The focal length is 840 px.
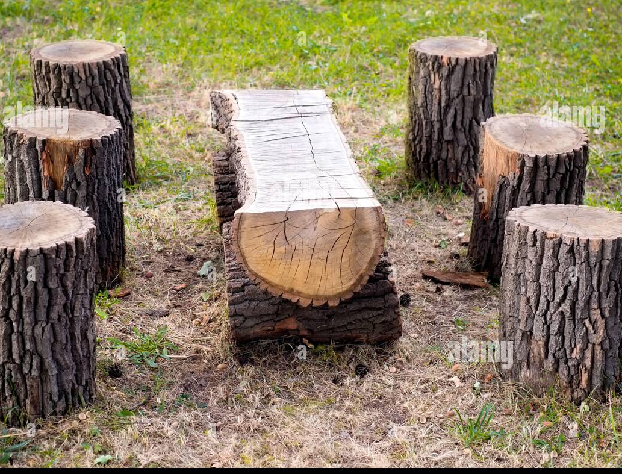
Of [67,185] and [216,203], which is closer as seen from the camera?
[67,185]

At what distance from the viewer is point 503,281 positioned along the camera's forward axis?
13.0ft

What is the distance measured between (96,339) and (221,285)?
37.3 inches

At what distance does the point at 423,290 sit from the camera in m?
4.94

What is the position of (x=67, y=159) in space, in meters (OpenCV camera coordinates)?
(-1.28, -0.41, 4.40)

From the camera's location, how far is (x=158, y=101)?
7.26 metres

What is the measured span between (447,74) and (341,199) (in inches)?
87.8

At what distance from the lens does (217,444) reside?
11.9ft

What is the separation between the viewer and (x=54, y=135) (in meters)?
4.41

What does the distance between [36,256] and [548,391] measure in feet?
7.65

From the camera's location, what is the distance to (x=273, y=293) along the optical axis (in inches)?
153

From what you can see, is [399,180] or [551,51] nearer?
[399,180]

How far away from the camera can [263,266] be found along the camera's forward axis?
3.79 metres

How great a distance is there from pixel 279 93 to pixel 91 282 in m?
1.97

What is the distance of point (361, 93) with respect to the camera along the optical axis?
7.40 meters

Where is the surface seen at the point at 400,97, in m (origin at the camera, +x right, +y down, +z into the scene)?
(0.78, -1.22, 7.35)

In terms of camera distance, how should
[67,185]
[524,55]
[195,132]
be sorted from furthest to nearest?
[524,55] → [195,132] → [67,185]

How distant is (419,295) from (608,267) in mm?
1409

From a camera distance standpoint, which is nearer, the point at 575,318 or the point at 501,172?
the point at 575,318

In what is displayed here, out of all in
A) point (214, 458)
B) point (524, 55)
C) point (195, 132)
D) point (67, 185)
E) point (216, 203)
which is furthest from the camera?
point (524, 55)

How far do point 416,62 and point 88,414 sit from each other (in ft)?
11.0

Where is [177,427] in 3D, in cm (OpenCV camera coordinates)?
(-59, 84, 373)

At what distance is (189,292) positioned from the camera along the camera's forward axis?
482cm
